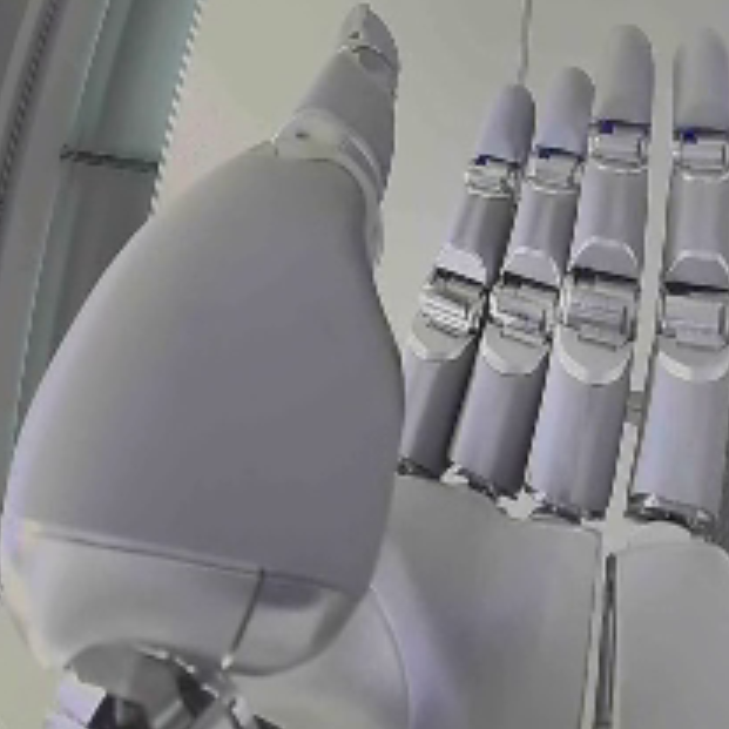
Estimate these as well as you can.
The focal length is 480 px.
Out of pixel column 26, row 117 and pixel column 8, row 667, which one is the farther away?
Pixel column 26, row 117.
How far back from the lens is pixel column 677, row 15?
0.66 metres.
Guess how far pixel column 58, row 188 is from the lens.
1.44 metres.
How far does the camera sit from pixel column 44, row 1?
1.13 metres.
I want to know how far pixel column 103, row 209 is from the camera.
1.46 metres.
